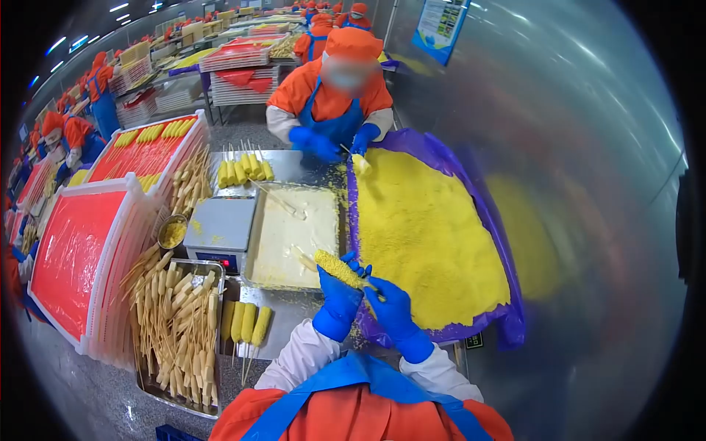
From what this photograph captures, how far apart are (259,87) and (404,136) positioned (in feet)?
5.938

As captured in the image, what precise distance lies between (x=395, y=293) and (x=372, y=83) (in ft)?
2.234

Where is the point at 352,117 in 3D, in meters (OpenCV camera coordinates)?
(0.014, -0.451, 0.867)

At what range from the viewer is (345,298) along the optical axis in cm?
42.8

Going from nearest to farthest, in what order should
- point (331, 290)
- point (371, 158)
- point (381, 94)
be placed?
point (331, 290)
point (381, 94)
point (371, 158)

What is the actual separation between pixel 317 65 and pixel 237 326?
929 millimetres

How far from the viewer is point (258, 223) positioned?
2.311ft

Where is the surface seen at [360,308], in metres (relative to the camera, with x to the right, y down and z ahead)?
(0.034, 0.246, 0.642)

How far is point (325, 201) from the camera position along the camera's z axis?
80.3 centimetres

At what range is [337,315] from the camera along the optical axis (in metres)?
0.407

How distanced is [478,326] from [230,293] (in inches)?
33.26

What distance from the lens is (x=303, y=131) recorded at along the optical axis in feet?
2.548

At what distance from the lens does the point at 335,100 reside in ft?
2.544

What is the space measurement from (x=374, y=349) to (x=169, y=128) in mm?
1368

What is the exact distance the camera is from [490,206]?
0.838 meters

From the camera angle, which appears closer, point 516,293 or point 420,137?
point 516,293

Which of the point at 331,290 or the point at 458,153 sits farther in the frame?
the point at 458,153

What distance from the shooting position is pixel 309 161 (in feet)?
3.310

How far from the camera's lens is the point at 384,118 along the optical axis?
88.1cm

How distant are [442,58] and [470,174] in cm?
82.7

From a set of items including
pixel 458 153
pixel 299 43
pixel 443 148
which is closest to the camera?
pixel 443 148

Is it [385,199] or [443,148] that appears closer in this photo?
[385,199]

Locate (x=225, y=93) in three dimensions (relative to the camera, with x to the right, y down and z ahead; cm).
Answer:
(-136.6, -146.4, 190.0)
